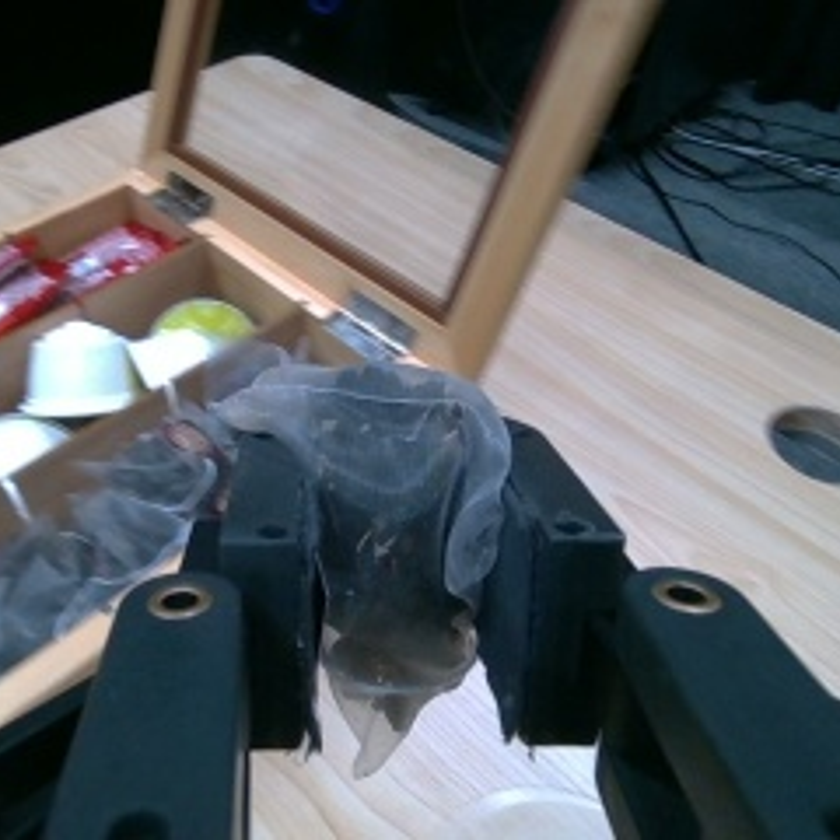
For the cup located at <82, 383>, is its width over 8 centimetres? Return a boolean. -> False
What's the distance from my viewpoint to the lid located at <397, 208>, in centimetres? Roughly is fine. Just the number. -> 34
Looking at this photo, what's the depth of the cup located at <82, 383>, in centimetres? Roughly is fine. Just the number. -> 31
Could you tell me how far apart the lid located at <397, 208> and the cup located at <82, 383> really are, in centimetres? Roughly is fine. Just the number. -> 16
